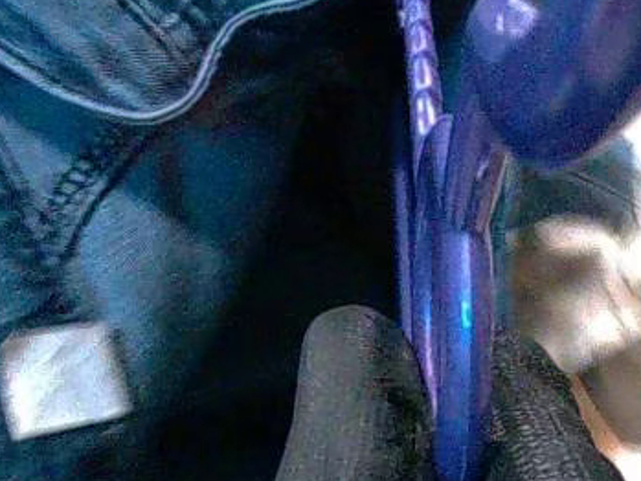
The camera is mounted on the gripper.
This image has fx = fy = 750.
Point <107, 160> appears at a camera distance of 189 mm.
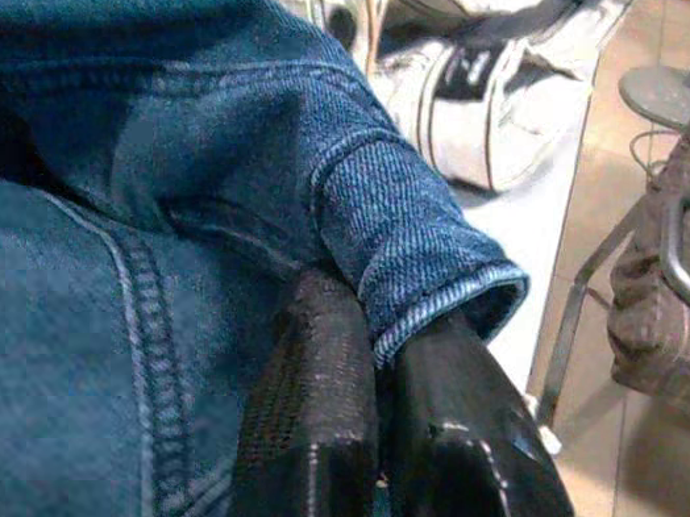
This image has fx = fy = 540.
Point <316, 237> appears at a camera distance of 97 mm.
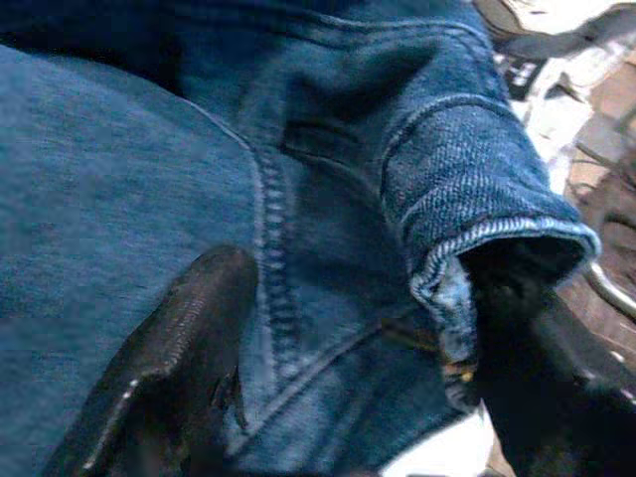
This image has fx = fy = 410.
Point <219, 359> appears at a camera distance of 80 mm.
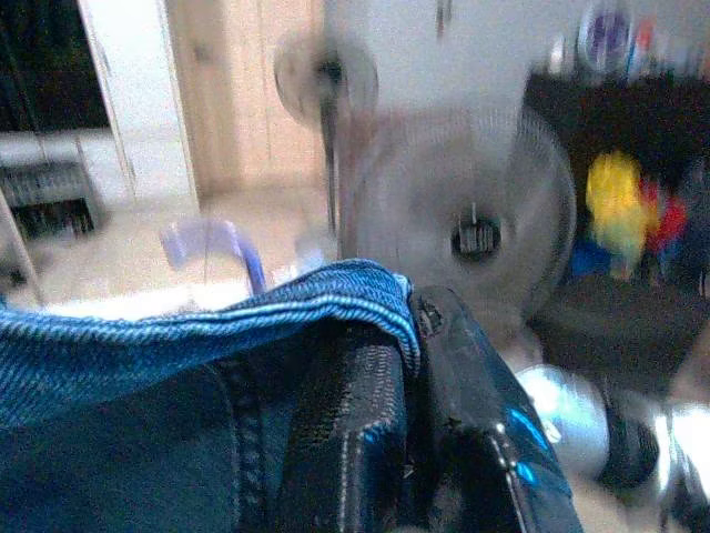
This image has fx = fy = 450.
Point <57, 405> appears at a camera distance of 68 mm.
